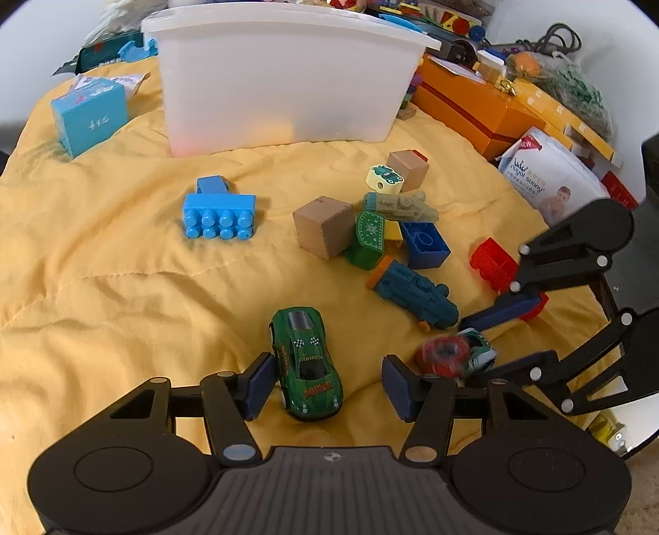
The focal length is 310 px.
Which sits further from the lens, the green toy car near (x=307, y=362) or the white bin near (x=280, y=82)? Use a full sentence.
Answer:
In terms of distance to the camera, between the white bin near (x=280, y=82) and the green toy car near (x=307, y=362) the larger belongs to the white bin.
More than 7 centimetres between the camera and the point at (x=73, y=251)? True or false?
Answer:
True
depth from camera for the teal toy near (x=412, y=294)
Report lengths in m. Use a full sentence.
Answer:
The z-distance from the camera to the teal toy near (x=412, y=294) is 0.191 metres.
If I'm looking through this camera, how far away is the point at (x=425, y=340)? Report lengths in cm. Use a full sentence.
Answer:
The range from the camera to the point at (x=425, y=340) is 18.6 centimetres.
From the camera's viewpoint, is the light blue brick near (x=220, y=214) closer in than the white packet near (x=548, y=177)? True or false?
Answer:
True
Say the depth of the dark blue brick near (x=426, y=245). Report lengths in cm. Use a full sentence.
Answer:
The dark blue brick near (x=426, y=245) sits 21.9 centimetres from the camera.
